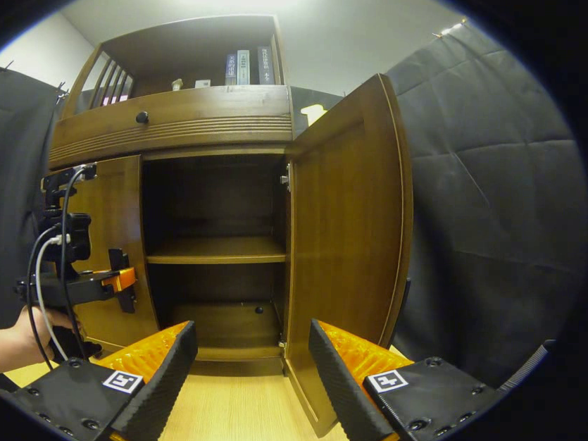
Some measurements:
The actual distance between pixel (255, 223) and pixel (272, 170) is close to 0.209 m.
In camera coordinates, pixel (375, 117) has a depth of 0.148 m.
The depth of pixel (344, 189) is 0.210 m.
Pixel (344, 189) and pixel (413, 328) sit about 1.035 m from each other.
The distance between the camera and pixel (229, 173) comes out to 0.708 m.
Checking pixel (255, 223) against pixel (108, 184), the one with less depth is pixel (108, 184).
Relative to the camera, pixel (413, 328) sits at a depth of 0.858 m.
The z-distance from the camera to pixel (272, 170) is 0.666 m.
